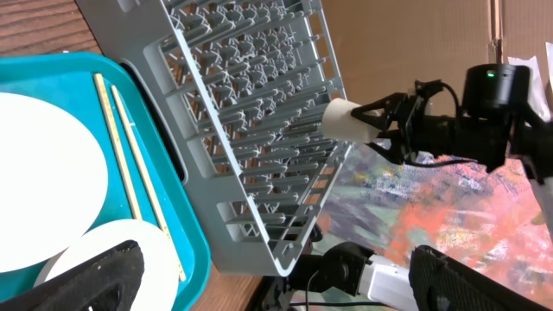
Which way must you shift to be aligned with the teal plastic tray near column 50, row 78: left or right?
With the gripper as reference, the teal plastic tray near column 50, row 78 sits to the left.
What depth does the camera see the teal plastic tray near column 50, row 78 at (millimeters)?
The teal plastic tray near column 50, row 78 sits 258 mm from the camera.
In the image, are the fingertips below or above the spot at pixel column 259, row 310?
In the image, the fingertips are above the spot at pixel column 259, row 310.
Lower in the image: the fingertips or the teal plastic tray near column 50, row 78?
The fingertips are lower in the image.
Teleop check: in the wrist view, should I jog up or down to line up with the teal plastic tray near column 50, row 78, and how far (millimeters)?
The gripper-frame vertical offset from the gripper line to the teal plastic tray near column 50, row 78 comes out to 24 mm up.
